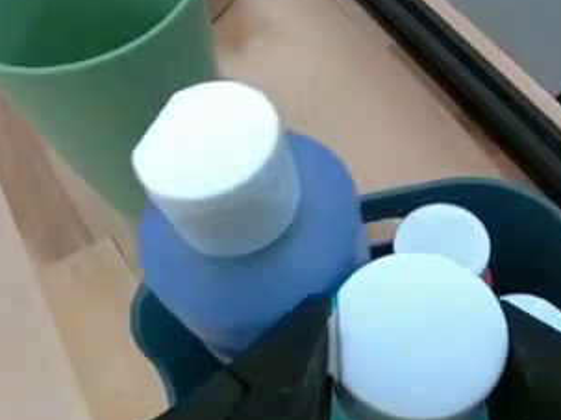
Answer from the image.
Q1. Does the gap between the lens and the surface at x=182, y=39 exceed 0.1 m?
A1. yep

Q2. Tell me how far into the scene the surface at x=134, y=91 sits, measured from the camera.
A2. 0.202 m

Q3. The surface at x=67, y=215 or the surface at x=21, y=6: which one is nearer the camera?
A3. the surface at x=21, y=6

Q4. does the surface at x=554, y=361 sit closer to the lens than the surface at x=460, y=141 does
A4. yep

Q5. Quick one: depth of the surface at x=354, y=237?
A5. 0.117 m

